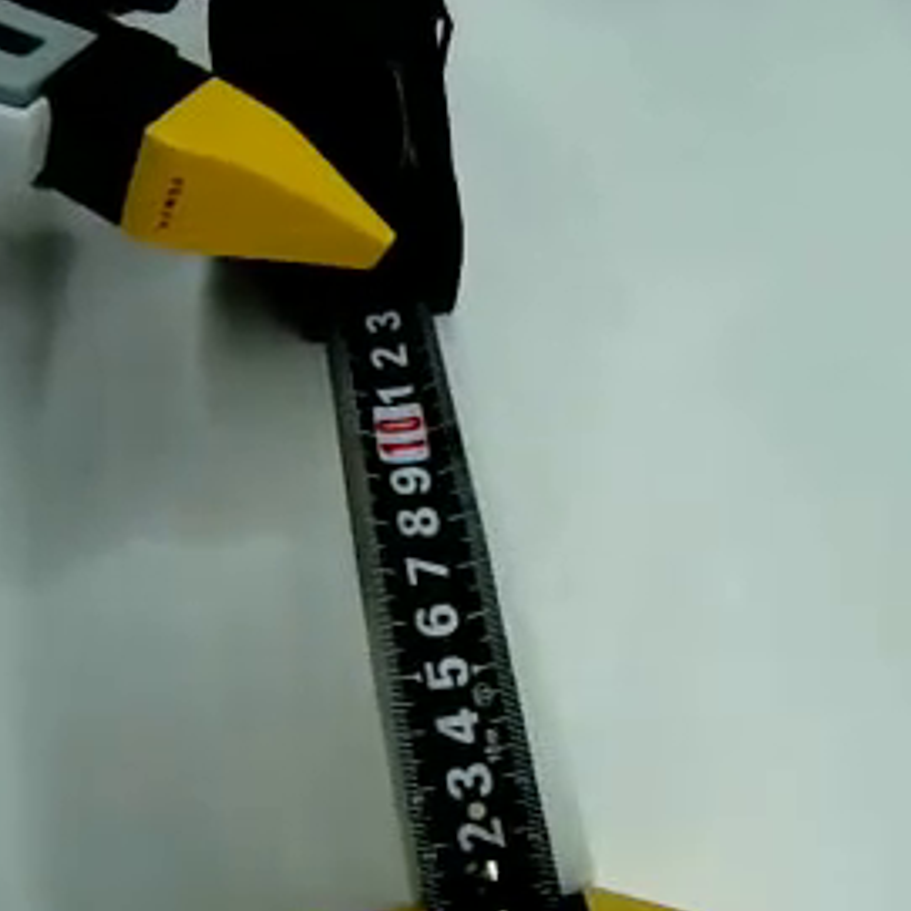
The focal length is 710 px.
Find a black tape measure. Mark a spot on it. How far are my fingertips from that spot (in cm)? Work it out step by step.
Where the fingertips would meet: at (524, 874), depth ≈ 12.5 cm
Black tape measure: at (455, 731), depth ≈ 11.8 cm
Forward = object depth - fingertip depth = 11.8 - 12.5 = -0.7 cm
Right of the fingertips ≈ -1.2 cm
Down from the fingertips ≈ -3.1 cm
Straight-line distance = √(forward² + right² + down²) = √((-0.7)² + (-1.2)² + (-3.1)²) = 3.4 cm
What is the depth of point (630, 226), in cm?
17.2
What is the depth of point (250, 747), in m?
0.14
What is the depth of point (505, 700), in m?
0.12
